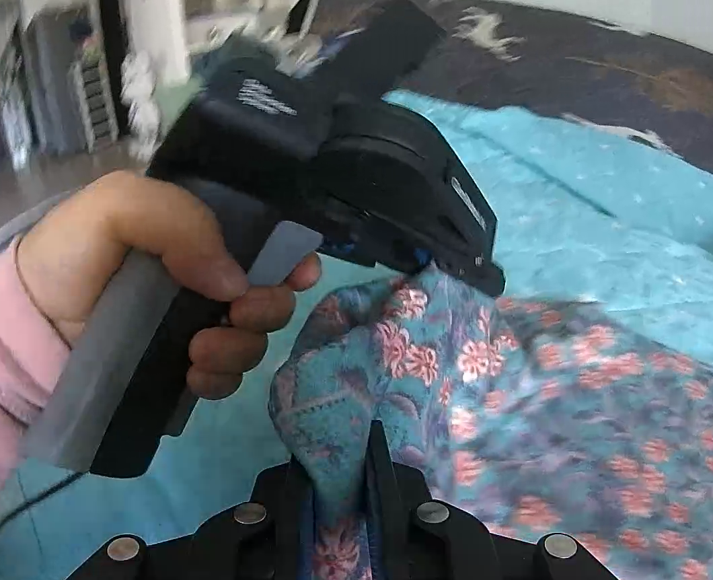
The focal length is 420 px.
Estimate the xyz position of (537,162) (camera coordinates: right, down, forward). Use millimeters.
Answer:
(368, -266, 768)

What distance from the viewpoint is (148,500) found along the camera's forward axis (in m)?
0.180

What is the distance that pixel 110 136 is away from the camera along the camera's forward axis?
3430 millimetres

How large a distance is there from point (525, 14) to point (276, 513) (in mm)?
1450

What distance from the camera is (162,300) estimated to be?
0.332 ft

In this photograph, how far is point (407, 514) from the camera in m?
0.081

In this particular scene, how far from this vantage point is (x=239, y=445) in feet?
0.702

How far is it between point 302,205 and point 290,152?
0.017m

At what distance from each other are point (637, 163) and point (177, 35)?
3.006m

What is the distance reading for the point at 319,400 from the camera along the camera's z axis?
0.361 ft

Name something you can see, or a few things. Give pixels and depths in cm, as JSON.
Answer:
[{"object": "dark deer-print blanket", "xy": [643, 76], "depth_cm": 81.6}]

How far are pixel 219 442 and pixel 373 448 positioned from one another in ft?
0.464

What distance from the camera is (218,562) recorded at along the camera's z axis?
0.061m

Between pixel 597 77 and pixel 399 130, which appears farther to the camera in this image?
pixel 597 77

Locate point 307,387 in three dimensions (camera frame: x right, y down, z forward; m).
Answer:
(-0.013, 0.027, 0.111)

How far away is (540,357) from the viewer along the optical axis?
245 millimetres

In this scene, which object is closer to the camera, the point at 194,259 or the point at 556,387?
the point at 194,259

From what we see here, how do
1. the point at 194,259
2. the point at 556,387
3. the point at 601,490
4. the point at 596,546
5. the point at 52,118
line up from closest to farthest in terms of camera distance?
1. the point at 194,259
2. the point at 596,546
3. the point at 601,490
4. the point at 556,387
5. the point at 52,118
